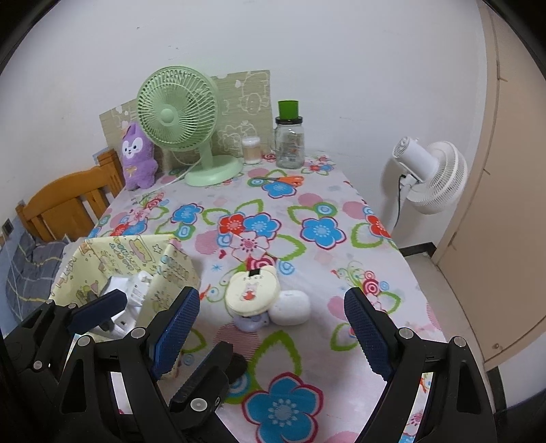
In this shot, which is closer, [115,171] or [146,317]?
[146,317]

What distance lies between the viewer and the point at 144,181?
54.8 centimetres

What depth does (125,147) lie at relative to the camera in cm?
50.0

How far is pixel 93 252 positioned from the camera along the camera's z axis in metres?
0.255

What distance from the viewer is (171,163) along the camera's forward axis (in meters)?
0.635

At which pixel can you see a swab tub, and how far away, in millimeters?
[251,150], 574 millimeters

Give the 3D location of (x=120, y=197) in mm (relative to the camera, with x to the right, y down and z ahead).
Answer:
(-490, -119, 548)

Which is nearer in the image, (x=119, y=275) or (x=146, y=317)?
(x=146, y=317)

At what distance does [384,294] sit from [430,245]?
126.1 cm

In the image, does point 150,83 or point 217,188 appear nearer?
point 150,83

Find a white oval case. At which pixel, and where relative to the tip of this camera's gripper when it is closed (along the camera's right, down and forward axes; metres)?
[292,307], offset (0.024, 0.051, 0.110)

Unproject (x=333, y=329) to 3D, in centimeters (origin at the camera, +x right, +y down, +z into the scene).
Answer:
(7.6, 11.7, 23.1)

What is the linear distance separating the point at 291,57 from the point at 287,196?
0.437m

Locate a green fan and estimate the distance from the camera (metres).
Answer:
(177, 116), 0.359 metres

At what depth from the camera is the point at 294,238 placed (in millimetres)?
354

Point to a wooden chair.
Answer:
(68, 201)

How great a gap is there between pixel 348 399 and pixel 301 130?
55.6 centimetres

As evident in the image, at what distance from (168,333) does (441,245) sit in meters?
1.470

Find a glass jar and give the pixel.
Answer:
(289, 143)

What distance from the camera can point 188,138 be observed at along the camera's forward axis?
0.409m

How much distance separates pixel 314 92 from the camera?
1.754 feet

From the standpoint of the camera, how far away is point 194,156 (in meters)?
0.636

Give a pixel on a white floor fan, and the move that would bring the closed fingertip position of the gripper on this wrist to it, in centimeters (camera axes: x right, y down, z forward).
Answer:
[433,177], offset (53.4, -22.1, 39.1)
